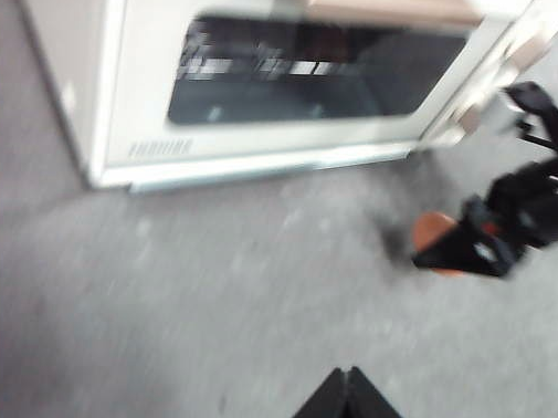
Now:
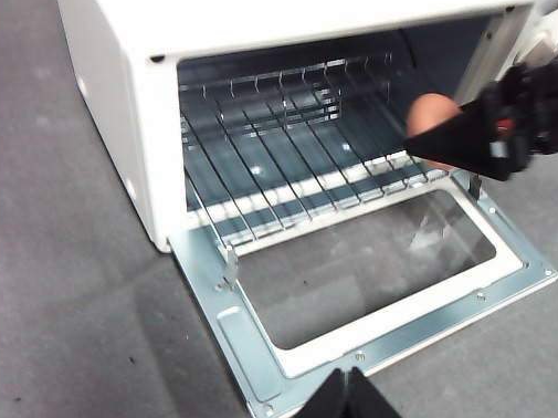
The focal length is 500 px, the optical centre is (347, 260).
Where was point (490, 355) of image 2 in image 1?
[436, 349]
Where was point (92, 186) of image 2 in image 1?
[11, 89]
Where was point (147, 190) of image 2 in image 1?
[93, 99]
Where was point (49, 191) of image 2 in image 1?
out of view
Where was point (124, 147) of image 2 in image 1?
[68, 43]
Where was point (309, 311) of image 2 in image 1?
[257, 277]
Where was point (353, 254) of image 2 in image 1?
[309, 224]
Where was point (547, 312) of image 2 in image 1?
[492, 313]
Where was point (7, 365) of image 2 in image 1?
out of view
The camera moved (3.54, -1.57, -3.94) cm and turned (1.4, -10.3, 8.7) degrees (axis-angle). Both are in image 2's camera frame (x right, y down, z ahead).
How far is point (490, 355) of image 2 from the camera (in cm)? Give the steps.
Same point in image 1: (436, 349)
Lens distortion: small
Without the rotation = (436, 349) rotated by (-1.4, 10.3, -8.7) degrees = (548, 344)
Disparity in x = 548 - 490 = 58 px
Pixels from centre = 548 - 347 = 201 px
Depth = (focal length * move right - pixels from centre * move ahead) / disparity = (500 * 3.54 - 201 * (-3.94)) / 58 = (1770 - (-791.94)) / 58 = 2561.94 / 58 = 44.2 cm
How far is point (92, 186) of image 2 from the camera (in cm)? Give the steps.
Same point in image 1: (11, 89)
Lens distortion: small
Without the rotation = (11, 89) rotated by (-1.4, 10.3, -8.7) degrees = (112, 159)
Disparity in y = 159 - 186 = -27 px
Pixels from centre = 159 - 260 = -101 px
Depth = (focal length * move down - pixels from centre * move ahead) / disparity = (500 * (-1.57) - (-101) * (-3.94)) / (-27) = (-785 - 397.94) / (-27) = -1182.94 / (-27) = 43.8 cm
